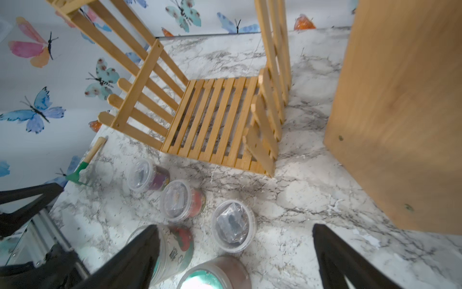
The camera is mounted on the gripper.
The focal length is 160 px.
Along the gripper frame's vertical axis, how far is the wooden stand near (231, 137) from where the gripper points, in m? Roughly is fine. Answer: Go 0.06 meters down.
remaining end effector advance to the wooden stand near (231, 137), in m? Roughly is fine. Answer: I'd say 0.27 meters.
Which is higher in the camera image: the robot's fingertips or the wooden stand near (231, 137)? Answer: In the camera image, the wooden stand near (231, 137) appears higher than the robot's fingertips.
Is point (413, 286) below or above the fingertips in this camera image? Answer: Point (413, 286) appears below the fingertips in the camera image.
